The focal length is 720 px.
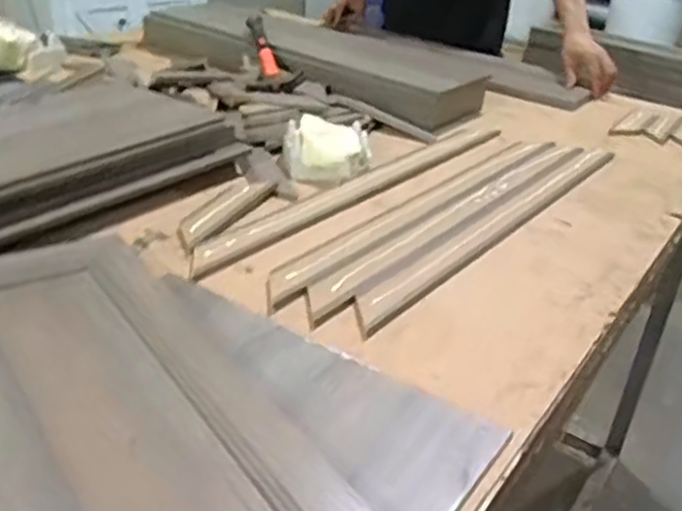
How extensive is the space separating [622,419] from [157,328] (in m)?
1.343

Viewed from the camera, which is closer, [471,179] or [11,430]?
[11,430]

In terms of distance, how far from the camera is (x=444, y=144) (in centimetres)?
112.0

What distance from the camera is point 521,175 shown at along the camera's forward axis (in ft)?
3.342

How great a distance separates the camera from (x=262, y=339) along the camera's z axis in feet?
2.040

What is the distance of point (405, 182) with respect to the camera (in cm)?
97.6

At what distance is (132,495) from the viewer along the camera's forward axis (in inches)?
18.05

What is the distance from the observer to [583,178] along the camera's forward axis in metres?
1.029

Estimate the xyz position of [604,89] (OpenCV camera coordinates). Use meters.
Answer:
(0.525, -0.330, 1.413)

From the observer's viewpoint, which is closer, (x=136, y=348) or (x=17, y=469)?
(x=17, y=469)

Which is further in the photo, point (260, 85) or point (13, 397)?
point (260, 85)

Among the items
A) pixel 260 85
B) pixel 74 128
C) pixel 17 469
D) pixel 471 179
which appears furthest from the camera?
pixel 260 85

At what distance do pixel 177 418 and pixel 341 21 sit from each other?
134.0 centimetres

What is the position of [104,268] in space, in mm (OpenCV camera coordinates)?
(-227, 13, 701)

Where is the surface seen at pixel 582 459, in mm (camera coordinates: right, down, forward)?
(582, 494, 1712)

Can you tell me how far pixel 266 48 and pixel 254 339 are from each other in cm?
75.3

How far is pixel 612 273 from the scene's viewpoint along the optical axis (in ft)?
2.609

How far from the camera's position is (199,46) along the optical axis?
1.341 meters

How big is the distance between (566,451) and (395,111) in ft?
3.255

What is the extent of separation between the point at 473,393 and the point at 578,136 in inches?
33.19

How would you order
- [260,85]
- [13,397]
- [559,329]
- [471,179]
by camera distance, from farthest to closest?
[260,85] → [471,179] → [559,329] → [13,397]

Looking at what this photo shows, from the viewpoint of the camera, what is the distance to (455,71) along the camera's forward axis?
1.489m

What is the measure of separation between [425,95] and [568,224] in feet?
1.246
